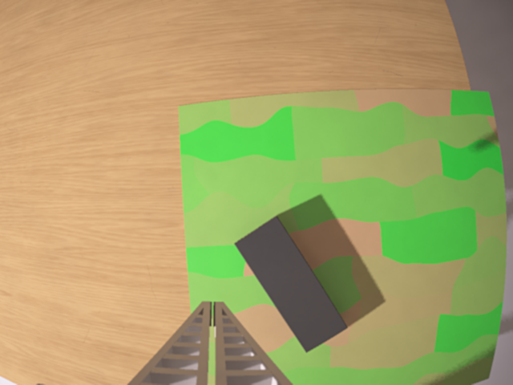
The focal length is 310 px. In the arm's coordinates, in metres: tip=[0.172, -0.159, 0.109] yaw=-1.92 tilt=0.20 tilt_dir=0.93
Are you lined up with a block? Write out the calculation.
Block: at (291, 284)
Spot straight below the gripper: (239, 263)
Offset right in the picture ≈ 0.049 m
Offset up in the picture ≈ -0.013 m
Picture right, in the arm's axes = (cos(yaw), sin(yaw)) = (cos(-1.92), sin(-1.92)) = (-0.342, -0.940)
Picture up, in the arm's axes = (-sin(yaw), cos(yaw)) = (0.940, -0.342)
Move = offset right * picture right + offset up * picture up = 0.049 * (-0.342, -0.940) + (-0.013) * (0.940, -0.342) = (-0.029, -0.042) m
Goal = tip + move = (0.172, -0.159) + (-0.029, -0.042) = (0.143, -0.201) m
Length of the move = sqrt((-0.029)^2 + (-0.042)^2) = 0.051 m
Lined up (within 0.02 m)? 0.051 >= 0.02, so no
